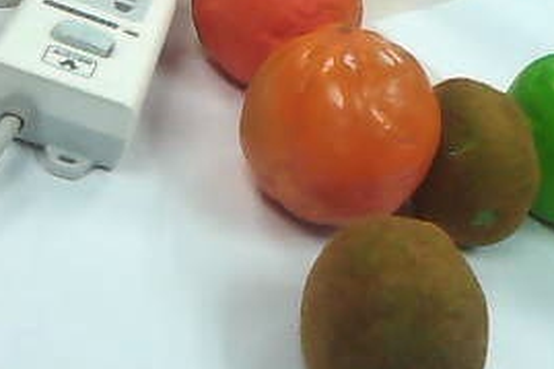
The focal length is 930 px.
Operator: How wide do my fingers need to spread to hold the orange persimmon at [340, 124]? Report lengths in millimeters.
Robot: 74 millimeters
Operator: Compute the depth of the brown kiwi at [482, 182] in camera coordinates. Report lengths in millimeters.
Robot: 364 millimeters
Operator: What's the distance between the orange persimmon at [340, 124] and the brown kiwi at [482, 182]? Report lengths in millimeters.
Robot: 71 millimeters
